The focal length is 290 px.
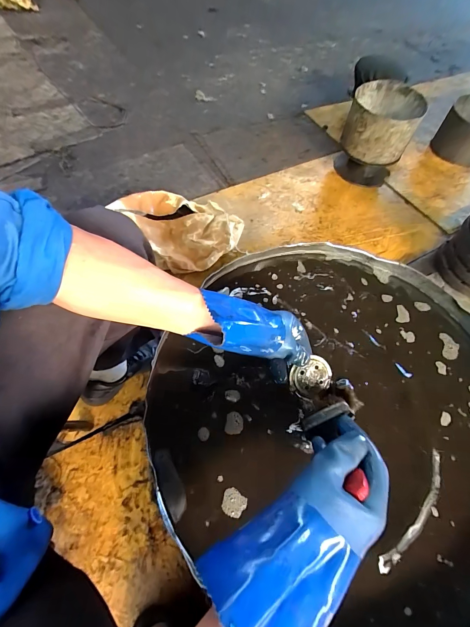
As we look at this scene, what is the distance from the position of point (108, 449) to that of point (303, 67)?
7.048 ft

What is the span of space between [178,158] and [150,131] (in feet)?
0.565

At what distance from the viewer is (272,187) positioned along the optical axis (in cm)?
127.0

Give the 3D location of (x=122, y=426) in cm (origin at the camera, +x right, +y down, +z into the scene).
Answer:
(-29.7, 29.8, 76.8)

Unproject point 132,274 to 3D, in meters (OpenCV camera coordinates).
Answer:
(-0.121, -0.046, 0.344)

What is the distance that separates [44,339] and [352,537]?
0.412 meters

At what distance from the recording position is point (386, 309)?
0.537 meters

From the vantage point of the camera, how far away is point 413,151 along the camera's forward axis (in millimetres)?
1424

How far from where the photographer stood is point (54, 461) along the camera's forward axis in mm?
720

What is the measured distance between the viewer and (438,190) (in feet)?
4.157

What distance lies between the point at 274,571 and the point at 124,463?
0.619 meters

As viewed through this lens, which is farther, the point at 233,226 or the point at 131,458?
the point at 233,226

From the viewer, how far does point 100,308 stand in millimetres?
345

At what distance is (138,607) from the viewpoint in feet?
2.023

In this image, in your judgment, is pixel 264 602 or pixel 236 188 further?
pixel 236 188

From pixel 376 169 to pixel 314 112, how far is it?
61.7 cm

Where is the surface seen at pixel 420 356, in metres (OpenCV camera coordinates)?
(0.315, 0.073, 0.495)

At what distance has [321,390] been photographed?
459 millimetres

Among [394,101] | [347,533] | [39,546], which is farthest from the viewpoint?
[394,101]

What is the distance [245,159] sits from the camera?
1.307 m

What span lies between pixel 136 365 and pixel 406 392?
619mm

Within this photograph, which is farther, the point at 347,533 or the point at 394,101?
the point at 394,101

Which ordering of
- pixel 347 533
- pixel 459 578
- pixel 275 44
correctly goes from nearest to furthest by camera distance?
1. pixel 347 533
2. pixel 459 578
3. pixel 275 44
